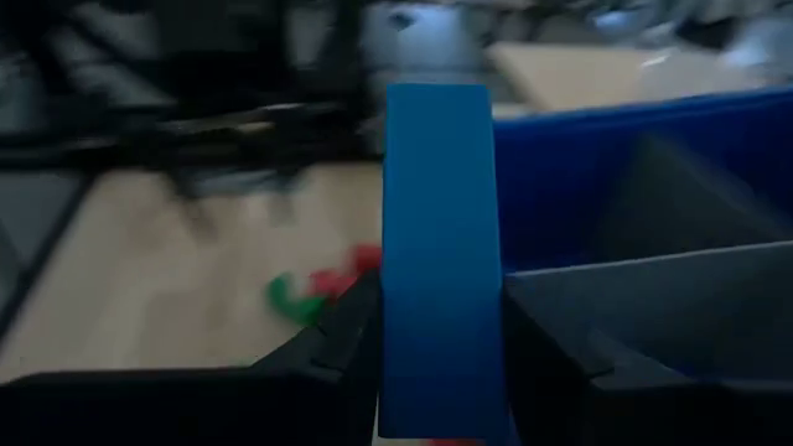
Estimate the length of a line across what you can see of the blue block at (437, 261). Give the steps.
True size ≈ 2.7 cm
Endpoints: (383, 261), (500, 263)
Apparent size = sqrt((500 - 383)^2 + (263 - 261)^2) = 117 px
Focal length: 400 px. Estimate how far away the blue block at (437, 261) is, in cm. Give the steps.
Depth = focal length * true size / apparent size = 400 * 2.7 / 117 = 9.2 cm
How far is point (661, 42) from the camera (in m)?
1.48
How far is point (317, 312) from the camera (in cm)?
42.3
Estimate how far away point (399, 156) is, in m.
0.10
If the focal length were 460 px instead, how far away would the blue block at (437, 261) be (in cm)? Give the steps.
Depth = focal length * true size / apparent size = 460 * 2.7 / 117 = 10.6 cm
